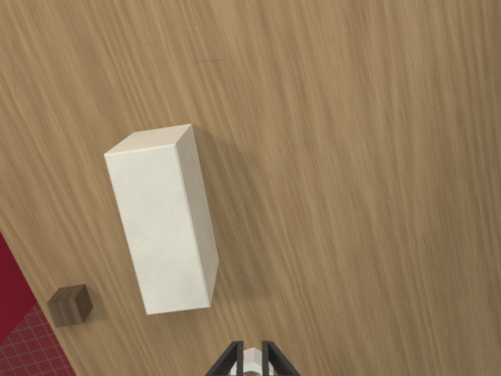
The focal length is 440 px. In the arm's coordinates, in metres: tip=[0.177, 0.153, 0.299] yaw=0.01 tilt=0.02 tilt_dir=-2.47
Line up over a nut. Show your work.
Nut: pixel (252, 363)
Spot straight below the gripper: (256, 160)
Gap right in the image ≈ -0.004 m
Gap up in the image ≈ -0.182 m
Image right, in the arm's axes = (cos(yaw), sin(yaw)) = (cos(0.01), sin(0.01)) = (1.000, 0.010)
Image up, in the arm's axes = (-sin(yaw), cos(yaw)) = (-0.010, 1.000)
Move = gap right * image right + gap up * image up = -0.004 * (1.000, 0.010) + (-0.182) * (-0.010, 1.000) = (-0.002, -0.182) m
New position = tip + move = (0.177, 0.153) + (-0.002, -0.182) = (0.175, -0.029) m
Distance to move = sqrt((-0.002)^2 + (-0.182)^2) = 0.182 m
Lined up before the move (within 0.02 m)? 0.182 >= 0.02, so no
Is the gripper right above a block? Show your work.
Block: pixel (165, 218)
Spot straight below the gripper: (256, 160)
Gap right in the image ≈ -0.060 m
Gap up in the image ≈ -0.019 m
Image right, in the arm's axes = (cos(yaw), sin(yaw)) = (cos(0.01), sin(0.01)) = (1.000, 0.010)
Image up, in the arm's axes = (-sin(yaw), cos(yaw)) = (-0.010, 1.000)
Move = gap right * image right + gap up * image up = -0.060 * (1.000, 0.010) + (-0.019) * (-0.010, 1.000) = (-0.060, -0.020) m
New position = tip + move = (0.177, 0.153) + (-0.060, -0.020) = (0.117, 0.133) m
Distance to move = sqrt((-0.060)^2 + (-0.020)^2) = 0.063 m
Lined up (within 0.02 m)? 0.063 >= 0.02, so no
